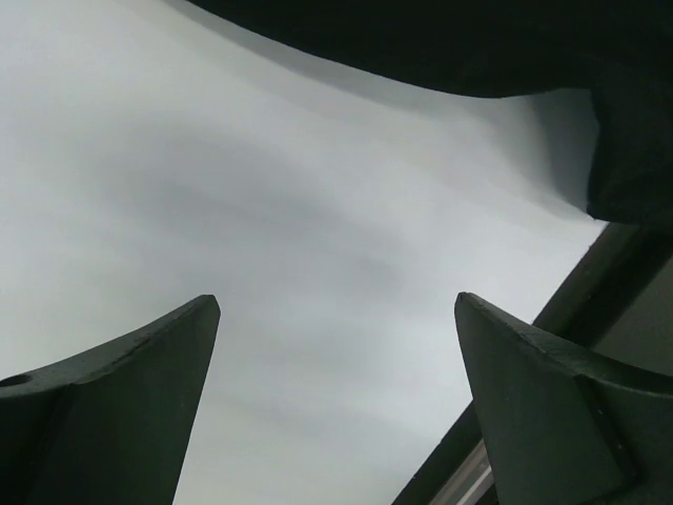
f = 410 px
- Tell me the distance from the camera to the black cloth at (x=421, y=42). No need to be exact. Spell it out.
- Sixteen centimetres
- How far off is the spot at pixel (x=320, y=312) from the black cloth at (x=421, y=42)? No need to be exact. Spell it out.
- Thirteen centimetres
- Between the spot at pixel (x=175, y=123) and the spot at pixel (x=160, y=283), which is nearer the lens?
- The spot at pixel (x=175, y=123)
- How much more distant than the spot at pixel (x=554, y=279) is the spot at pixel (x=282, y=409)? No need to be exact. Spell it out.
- Four centimetres
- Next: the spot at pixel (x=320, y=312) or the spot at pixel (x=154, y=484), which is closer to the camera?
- The spot at pixel (x=154, y=484)
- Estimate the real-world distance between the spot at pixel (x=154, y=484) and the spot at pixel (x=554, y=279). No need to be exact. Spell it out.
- Nineteen centimetres
